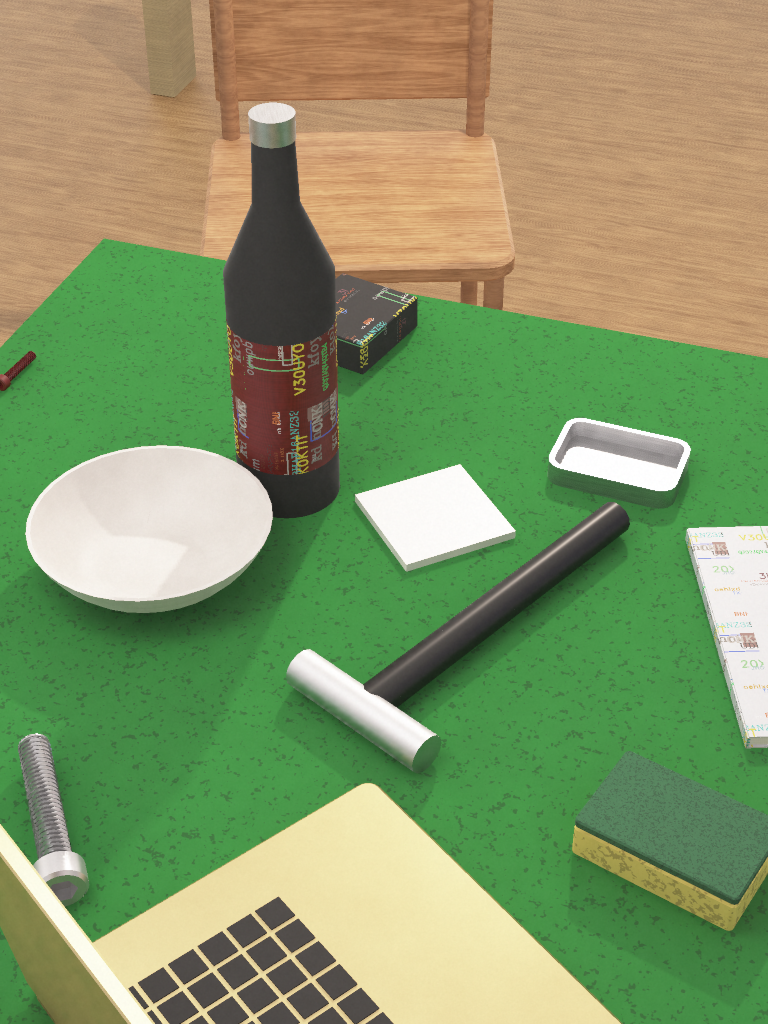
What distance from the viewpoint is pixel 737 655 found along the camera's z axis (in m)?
1.077

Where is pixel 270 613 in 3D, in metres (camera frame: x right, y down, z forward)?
(-0.078, 0.069, 1.124)

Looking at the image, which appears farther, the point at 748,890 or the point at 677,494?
the point at 677,494

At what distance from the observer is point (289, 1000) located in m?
0.870

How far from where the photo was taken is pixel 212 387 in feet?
4.376

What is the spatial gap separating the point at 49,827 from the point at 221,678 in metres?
0.170

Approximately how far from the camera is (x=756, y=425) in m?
1.293

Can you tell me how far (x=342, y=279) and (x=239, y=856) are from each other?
61.0 cm

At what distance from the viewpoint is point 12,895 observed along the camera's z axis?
2.381 feet

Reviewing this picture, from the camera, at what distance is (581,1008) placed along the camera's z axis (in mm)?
868

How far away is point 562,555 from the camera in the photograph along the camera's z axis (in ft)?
3.722

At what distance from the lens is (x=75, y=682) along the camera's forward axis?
1.073 meters

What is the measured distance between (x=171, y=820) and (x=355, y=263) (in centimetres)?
138.9

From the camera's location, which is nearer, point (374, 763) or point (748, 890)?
point (748, 890)

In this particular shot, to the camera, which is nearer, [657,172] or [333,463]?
[333,463]

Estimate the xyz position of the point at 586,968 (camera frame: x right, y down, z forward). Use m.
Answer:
(0.111, 0.250, 0.901)

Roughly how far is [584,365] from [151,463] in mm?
381
